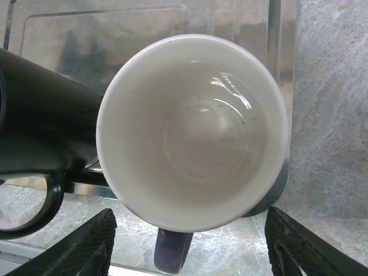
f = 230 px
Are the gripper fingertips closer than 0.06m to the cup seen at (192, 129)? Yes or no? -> No
